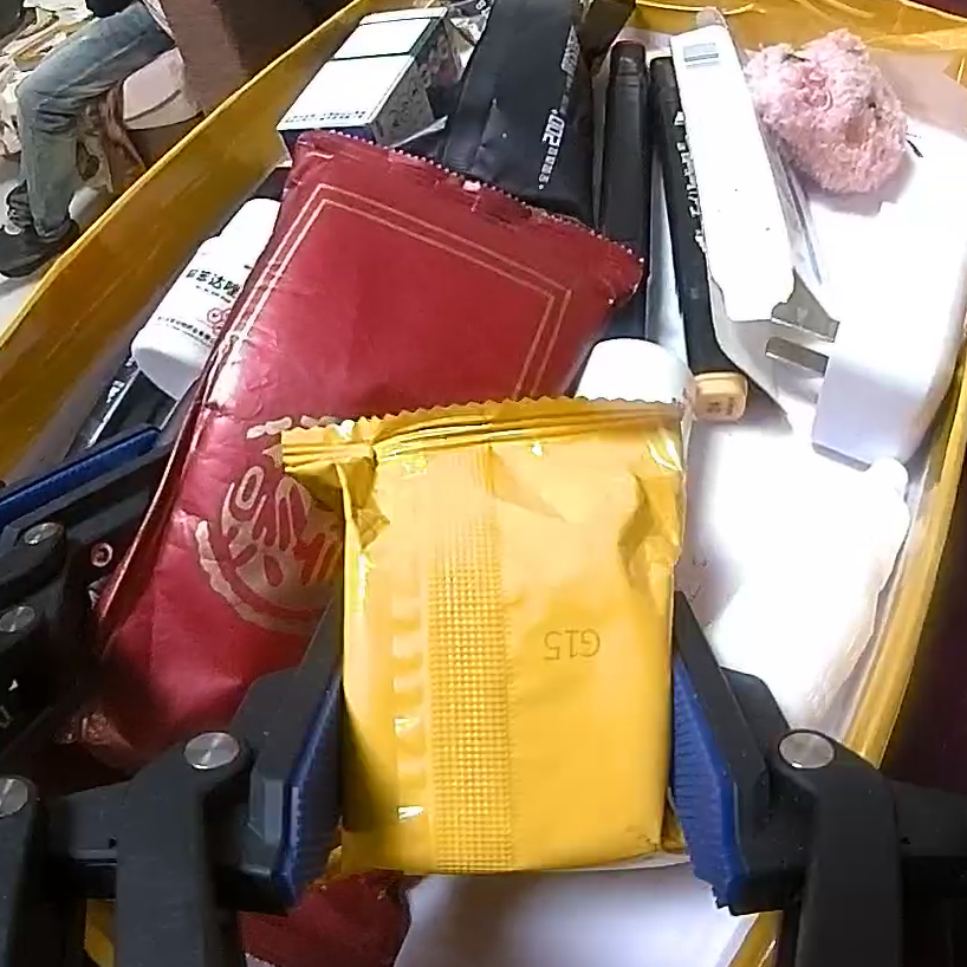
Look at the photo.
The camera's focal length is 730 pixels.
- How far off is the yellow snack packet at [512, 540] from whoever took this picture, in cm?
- 10.4 centimetres.
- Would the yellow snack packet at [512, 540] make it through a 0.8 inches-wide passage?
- no
